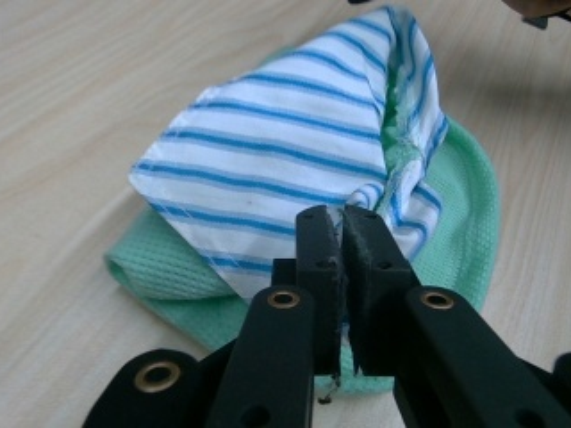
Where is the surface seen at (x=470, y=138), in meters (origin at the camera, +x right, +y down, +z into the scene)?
(0.103, -0.042, 0.211)

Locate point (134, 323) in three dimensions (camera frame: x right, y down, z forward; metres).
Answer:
(-0.055, 0.040, 0.144)

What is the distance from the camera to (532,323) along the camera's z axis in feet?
0.548

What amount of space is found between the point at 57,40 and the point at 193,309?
0.183 meters

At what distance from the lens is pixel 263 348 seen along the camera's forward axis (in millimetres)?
58

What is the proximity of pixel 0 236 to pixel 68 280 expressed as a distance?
0.034m

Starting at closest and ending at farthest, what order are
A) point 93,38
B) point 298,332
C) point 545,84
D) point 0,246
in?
point 298,332
point 0,246
point 93,38
point 545,84

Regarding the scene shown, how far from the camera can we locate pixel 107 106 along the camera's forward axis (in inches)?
7.83

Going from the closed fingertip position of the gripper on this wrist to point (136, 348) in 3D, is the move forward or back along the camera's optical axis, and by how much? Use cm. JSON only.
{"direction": "forward", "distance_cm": 2.6}

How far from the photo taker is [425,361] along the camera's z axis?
60mm

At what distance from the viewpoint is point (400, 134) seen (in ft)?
0.466

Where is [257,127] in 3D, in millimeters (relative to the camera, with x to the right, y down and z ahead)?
(-9, -28, 124)

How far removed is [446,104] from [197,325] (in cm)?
20.6

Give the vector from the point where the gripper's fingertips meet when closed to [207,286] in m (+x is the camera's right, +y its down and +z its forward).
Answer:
(-0.038, 0.014, 0.006)

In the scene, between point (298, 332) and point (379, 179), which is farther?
point (379, 179)

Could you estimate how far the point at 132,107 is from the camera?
201mm

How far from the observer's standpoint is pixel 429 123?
14.3cm

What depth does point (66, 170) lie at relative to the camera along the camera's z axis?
174 mm

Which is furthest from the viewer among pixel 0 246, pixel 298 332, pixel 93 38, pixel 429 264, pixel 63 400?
pixel 93 38

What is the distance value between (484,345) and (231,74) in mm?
207

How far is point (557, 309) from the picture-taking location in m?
0.173

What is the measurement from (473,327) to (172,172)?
90 millimetres

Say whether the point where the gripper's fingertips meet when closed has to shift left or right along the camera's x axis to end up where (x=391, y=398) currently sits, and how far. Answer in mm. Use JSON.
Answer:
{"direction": "right", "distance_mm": 24}

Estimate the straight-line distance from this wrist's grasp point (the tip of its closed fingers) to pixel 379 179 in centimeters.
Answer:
3.1

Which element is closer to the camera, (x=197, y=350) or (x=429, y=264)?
(x=197, y=350)

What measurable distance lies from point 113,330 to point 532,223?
205mm

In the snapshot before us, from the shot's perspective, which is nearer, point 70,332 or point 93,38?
point 70,332
